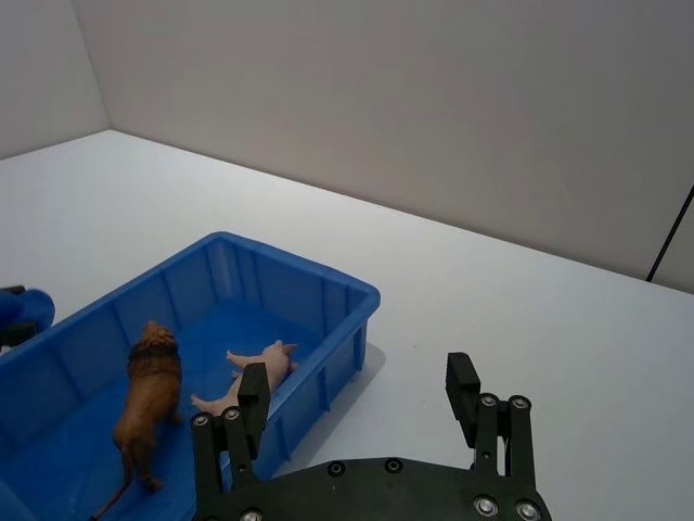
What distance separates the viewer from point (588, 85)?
405 millimetres

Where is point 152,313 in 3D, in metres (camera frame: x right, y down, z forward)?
(-0.161, 0.044, 0.356)

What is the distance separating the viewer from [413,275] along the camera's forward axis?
466 mm

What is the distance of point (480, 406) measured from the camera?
14.8 cm

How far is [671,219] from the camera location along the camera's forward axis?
0.418 m

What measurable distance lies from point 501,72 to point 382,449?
385 mm

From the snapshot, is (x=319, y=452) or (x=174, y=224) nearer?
(x=319, y=452)

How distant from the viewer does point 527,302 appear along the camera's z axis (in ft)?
1.401

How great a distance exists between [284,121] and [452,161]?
25.7cm

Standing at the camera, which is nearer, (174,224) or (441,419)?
(441,419)

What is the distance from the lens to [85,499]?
269 mm

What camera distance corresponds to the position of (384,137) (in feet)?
1.813

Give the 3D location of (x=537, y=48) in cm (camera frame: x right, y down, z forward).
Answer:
(18.8, -20.8, 41.5)

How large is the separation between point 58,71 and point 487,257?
0.797 metres

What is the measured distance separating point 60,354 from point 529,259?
1.504 feet

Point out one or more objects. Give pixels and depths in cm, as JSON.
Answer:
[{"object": "lion", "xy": [150, 391], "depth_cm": 27.6}, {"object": "pig", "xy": [279, 360], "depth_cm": 32.9}]

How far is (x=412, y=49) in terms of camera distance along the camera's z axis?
0.481 metres
